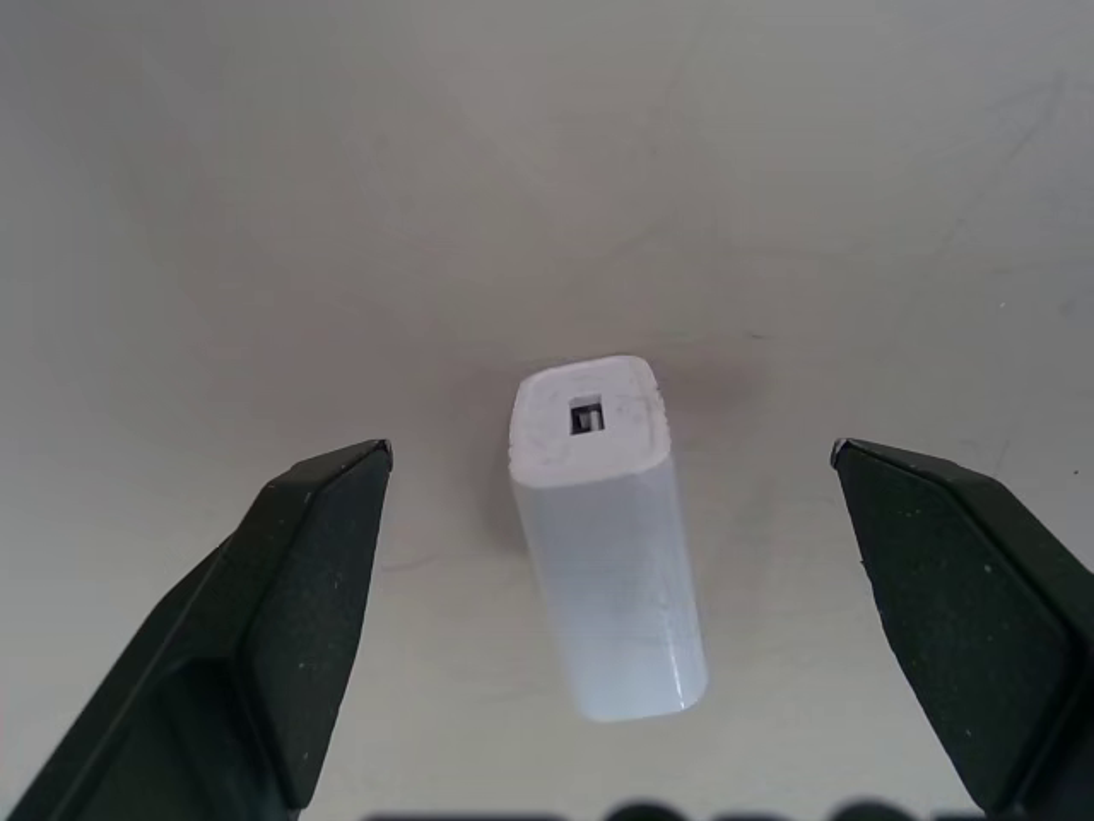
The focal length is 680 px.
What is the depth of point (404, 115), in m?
0.096
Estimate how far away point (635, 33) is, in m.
0.091
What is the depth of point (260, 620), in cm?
6.1
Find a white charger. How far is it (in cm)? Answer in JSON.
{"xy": [602, 532], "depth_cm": 9.5}
